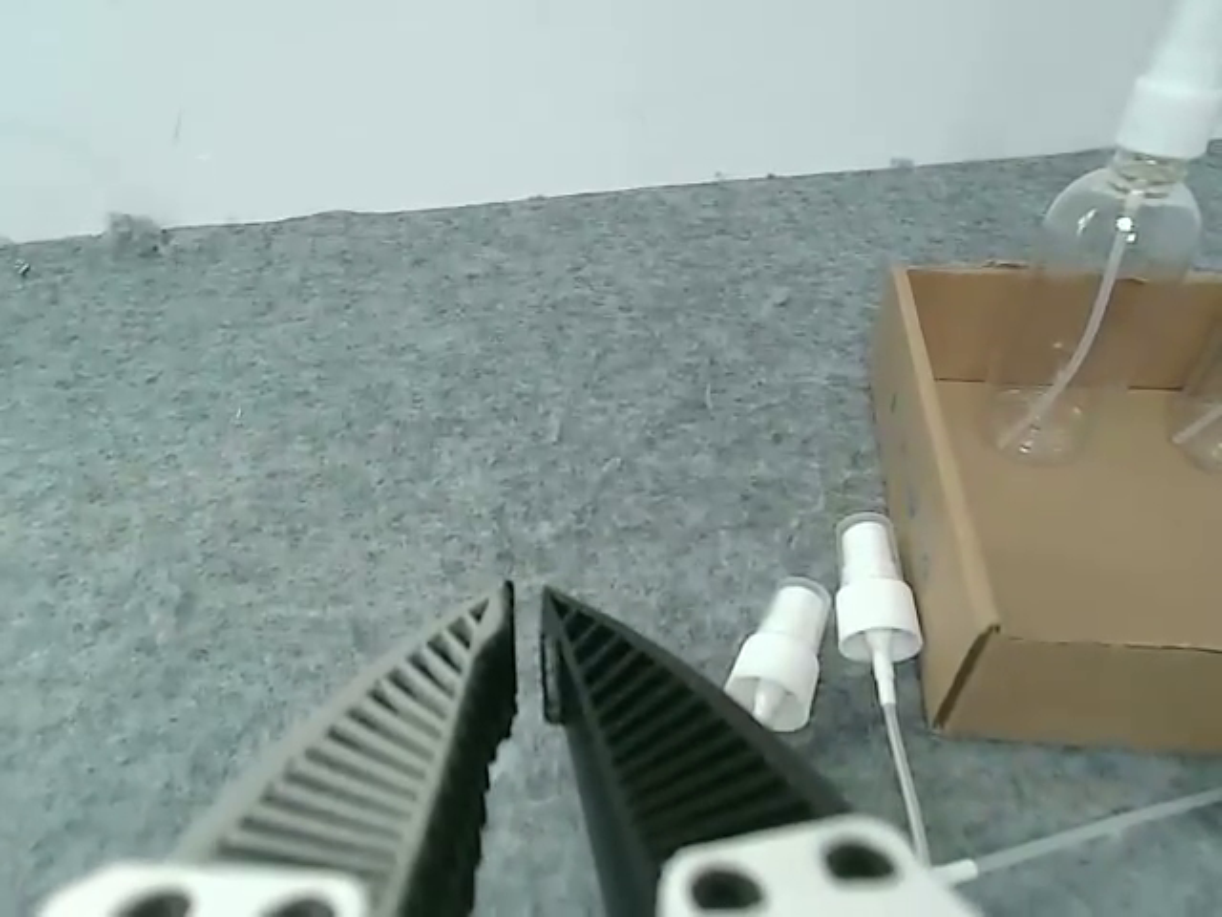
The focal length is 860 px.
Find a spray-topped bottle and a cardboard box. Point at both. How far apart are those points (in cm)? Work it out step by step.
Spray-topped bottle: pixel (1121, 230), depth ~ 25.5 cm
Cardboard box: pixel (1066, 581), depth ~ 27.4 cm
Difference across the image ~ 10.6 cm
Depth difference = 27.4 - 25.5 = 1.9 cm
Distance = sqrt(difference across the image**2 + depth difference**2) = sqrt(10.6**2 + 1.9**2) = 10.8 cm
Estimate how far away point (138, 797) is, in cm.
23.7
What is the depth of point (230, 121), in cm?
42.9
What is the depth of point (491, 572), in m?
0.29
